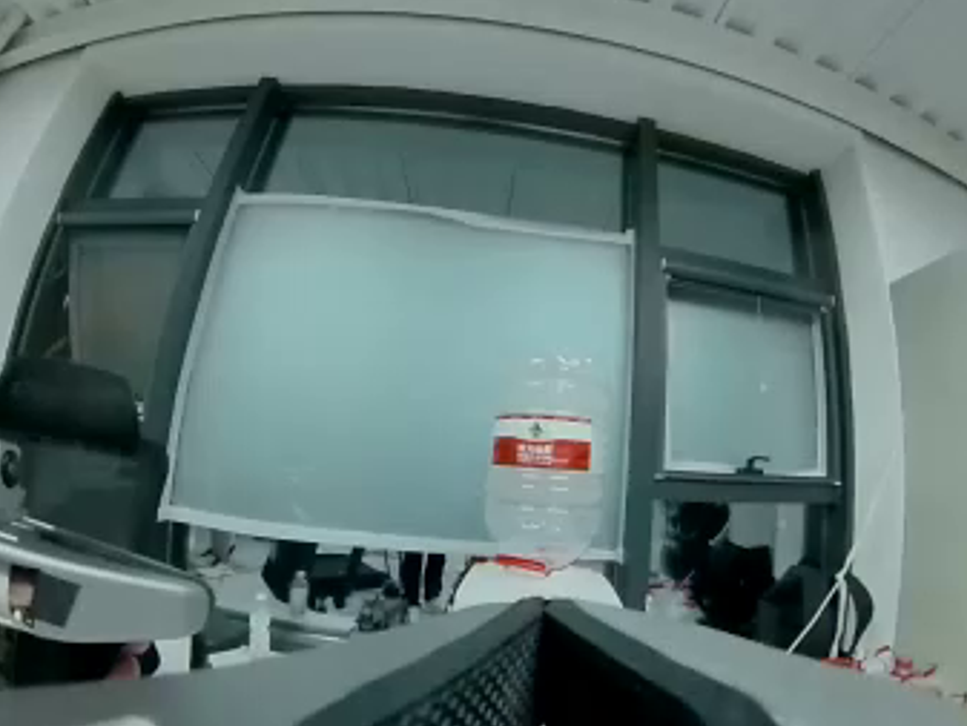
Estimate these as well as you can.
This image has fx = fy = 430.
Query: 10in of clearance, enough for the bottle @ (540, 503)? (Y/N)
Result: Y
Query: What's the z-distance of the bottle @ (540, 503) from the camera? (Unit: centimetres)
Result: Depth: 77.5cm.
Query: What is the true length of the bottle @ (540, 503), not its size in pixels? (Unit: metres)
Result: 0.404m.
